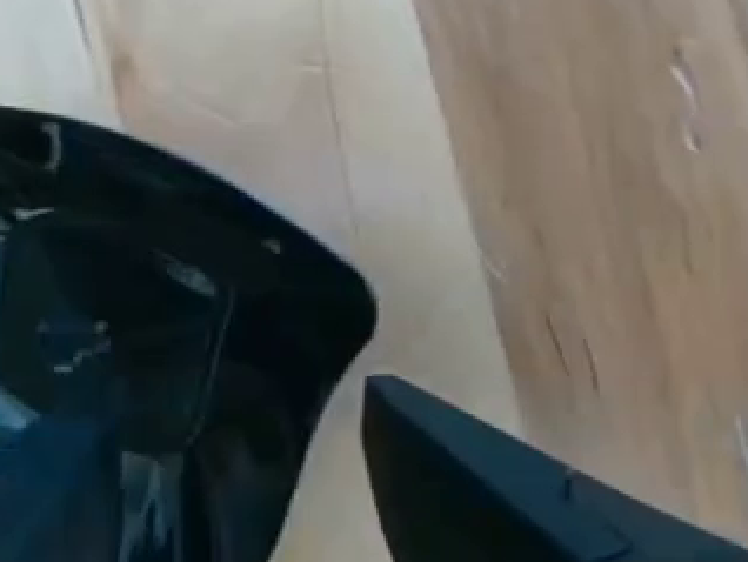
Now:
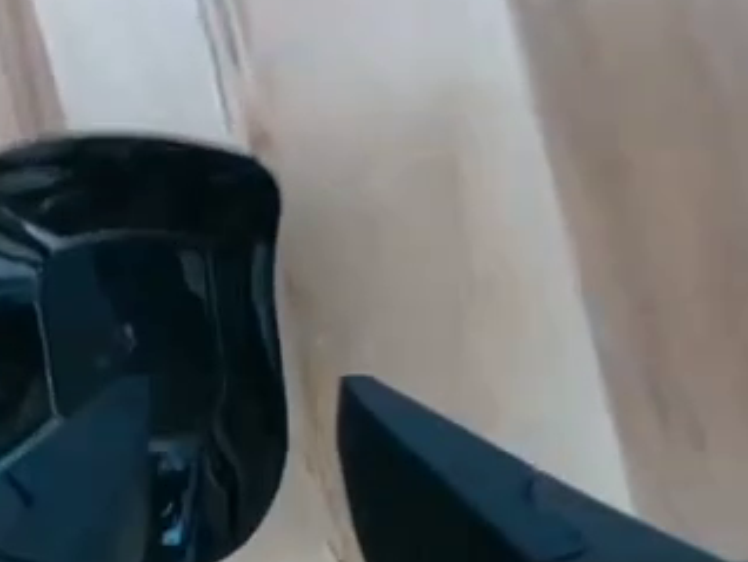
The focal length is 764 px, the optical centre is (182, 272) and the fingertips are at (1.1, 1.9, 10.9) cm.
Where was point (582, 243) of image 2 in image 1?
[469, 166]
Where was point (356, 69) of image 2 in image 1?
out of view
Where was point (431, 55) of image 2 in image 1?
out of view
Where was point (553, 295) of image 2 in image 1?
[441, 225]
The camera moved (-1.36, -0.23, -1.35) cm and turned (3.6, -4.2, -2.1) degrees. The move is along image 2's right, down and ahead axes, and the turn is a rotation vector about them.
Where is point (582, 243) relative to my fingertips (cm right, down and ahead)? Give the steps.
In image 1: (469, 166)
Lens distortion: small
Without the rotation = (469, 166) rotated by (-3.6, 4.2, 2.1) degrees = (536, 224)
Parallax in x = 536 − 582 = -46 px
Pixels from centre = 536 − 182 = 354 px
Depth = (focal length × move right − pixels from centre × move ahead) / parallax = (764 × (-1.36) − 354 × (-1.35)) / (-46) = (-1039.04 − (-477.9)) / (-46) = -561.14 / (-46) = 12.2 cm
Right of the camera = (x − centre x) × depth / focal length = (582 − 182) × 12.2 / 764 = 6.4 cm
Down from the camera = (y − centre y) × depth / focal length = (243 − 272) × 12.2 / 764 = -0.5 cm
Offset = (right, down, depth) − fingertips = (6.4, -0.5, 12.2) − (1.1, 1.9, 10.9) = (5.3, -2.4, 1.3) cm
Between the fingers? no
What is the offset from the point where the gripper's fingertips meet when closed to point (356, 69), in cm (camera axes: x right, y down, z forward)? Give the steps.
In image 1: out of view, so can't triangulate
Depth by eye ≈ 12.8 cm
Right of the camera = (x − centre x) × depth / focal length = (356 − 182) × 12.8 / 764 = 2.9 cm
Down from the camera = (y − centre y) × depth / focal length = (69 − 272) × 12.8 / 764 = -3.4 cm
Offset = (right, down, depth) − fingertips = (2.9, -3.4, 12.8) − (1.1, 1.9, 10.9) = (1.8, -5.3, 1.9) cm
Between the fingers? no
